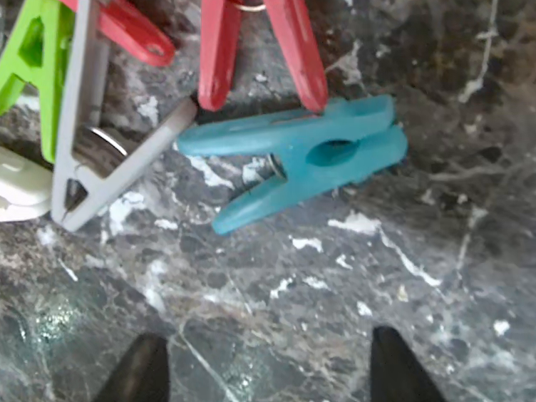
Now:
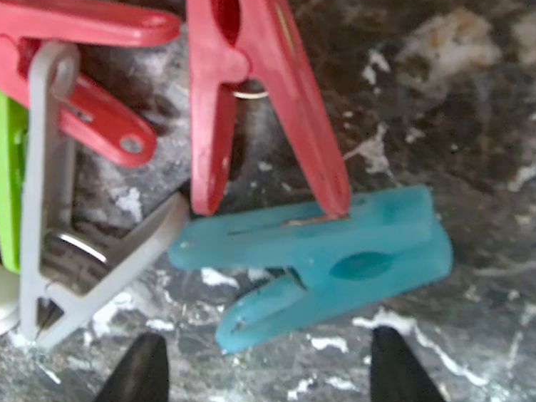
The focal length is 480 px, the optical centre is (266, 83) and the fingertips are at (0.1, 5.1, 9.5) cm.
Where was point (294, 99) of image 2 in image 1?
[283, 5]
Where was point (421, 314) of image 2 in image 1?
[385, 216]
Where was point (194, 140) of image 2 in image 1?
[203, 43]
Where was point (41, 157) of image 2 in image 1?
[82, 52]
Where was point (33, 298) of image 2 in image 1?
[64, 180]
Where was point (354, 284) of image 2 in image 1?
[325, 170]
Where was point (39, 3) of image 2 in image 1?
out of view
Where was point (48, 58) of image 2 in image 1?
out of view
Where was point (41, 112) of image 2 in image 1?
[86, 12]
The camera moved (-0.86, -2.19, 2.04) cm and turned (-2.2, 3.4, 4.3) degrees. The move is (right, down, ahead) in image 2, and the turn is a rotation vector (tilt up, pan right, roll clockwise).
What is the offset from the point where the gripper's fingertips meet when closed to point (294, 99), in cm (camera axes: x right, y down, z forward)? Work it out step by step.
In image 1: (283, 5)
Lens distortion: small
Without the rotation = (283, 5) rotated by (2.2, -3.4, -4.3) degrees = (248, -14)
Disparity in y = -14 - 99 = -113 px
Pixels from centre = -14 - 83 = -97 px
Depth = (focal length * move down - pixels from centre * move ahead) / disparity = (480 * (-2.19) - (-97) * 2.04) / (-113) = (-1051.2 - (-197.88)) / (-113) = -853.32 / (-113) = 7.6 cm
Right of the camera = (x - centre x) * depth / focal length = (294 - 266) * 7.6 / 480 = 0.4 cm
Down from the camera = (y - centre y) * depth / focal length = (99 - 83) * 7.6 / 480 = 0.3 cm
Offset = (right, down, depth) - fingertips = (0.4, 0.3, 7.6) - (0.1, 5.1, 9.5) = (0.3, -4.8, -1.9) cm
If I closed now, would that point be between the fingertips? no
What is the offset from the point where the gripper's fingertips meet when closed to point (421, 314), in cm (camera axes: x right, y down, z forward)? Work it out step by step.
In image 1: (385, 216)
Lens distortion: small
Without the rotation = (385, 216) rotated by (2.2, -3.4, -4.3) degrees = (363, 187)
Disparity in y = 187 - 314 = -127 px
Pixels from centre = 187 - 83 = 104 px
Depth = (focal length * move down - pixels from centre * move ahead) / disparity = (480 * (-2.19) - 104 * 2.04) / (-127) = (-1051.2 - 212.16) / (-127) = -1263.36 / (-127) = 9.9 cm
Right of the camera ≈ 3.2 cm
Down from the camera ≈ 4.5 cm
Offset = (right, down, depth) - fingertips = (3.2, 4.5, 9.9) - (0.1, 5.1, 9.5) = (3.1, -0.6, 0.4) cm
If I closed now, would that point be between the fingertips? maybe
